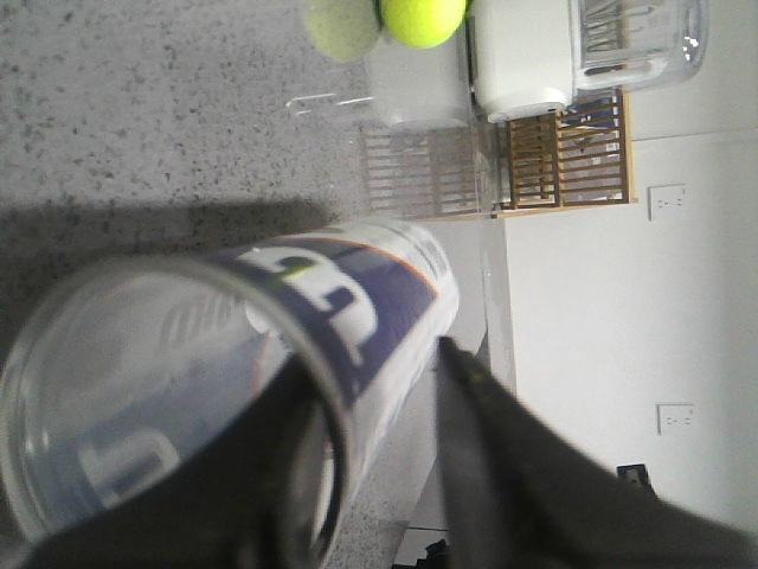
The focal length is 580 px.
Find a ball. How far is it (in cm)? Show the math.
Pixel: (417, 23)
Opposite edges: (384, 24), (460, 24)
Size in pixels = 460 − 384 = 76 px
Real size ≈ 5.6 cm
Depth = focal length × real size ÷ size in pixels = 580 × 5.6 ÷ 76 = 42.7 cm
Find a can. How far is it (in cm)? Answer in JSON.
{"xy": [143, 356], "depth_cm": 16.0}
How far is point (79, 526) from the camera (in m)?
0.063
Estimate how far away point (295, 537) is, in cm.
8.3
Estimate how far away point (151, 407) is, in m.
0.161
